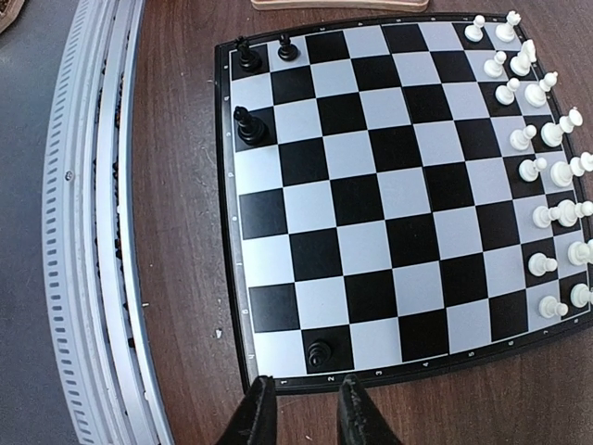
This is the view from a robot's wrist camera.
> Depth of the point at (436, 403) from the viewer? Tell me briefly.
Roughly 0.189 metres from the viewpoint.
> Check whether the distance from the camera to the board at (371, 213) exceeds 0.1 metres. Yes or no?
yes
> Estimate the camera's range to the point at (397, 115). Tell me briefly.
Around 0.206 metres.
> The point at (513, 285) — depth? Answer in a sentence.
The point at (513, 285) sits about 0.179 metres away.
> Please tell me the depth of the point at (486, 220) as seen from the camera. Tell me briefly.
Roughly 0.187 metres.
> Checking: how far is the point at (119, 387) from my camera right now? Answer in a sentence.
I'd say 0.226 metres.
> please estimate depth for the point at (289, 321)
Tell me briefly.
About 0.197 metres from the camera.
